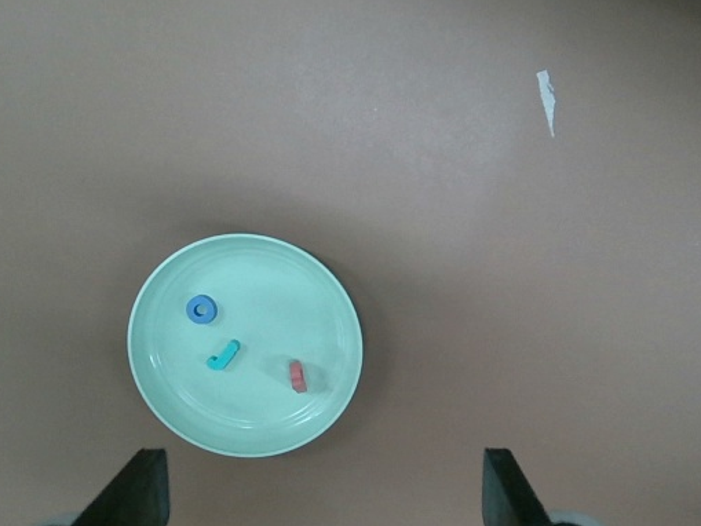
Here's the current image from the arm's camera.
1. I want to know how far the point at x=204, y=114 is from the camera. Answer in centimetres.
44.5 centimetres
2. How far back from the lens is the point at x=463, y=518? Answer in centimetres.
50.8 centimetres
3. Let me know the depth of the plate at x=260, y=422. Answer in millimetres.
485 millimetres
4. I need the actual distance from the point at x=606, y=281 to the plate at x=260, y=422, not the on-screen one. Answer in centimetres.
33.3 centimetres
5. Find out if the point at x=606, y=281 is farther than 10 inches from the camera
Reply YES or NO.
YES
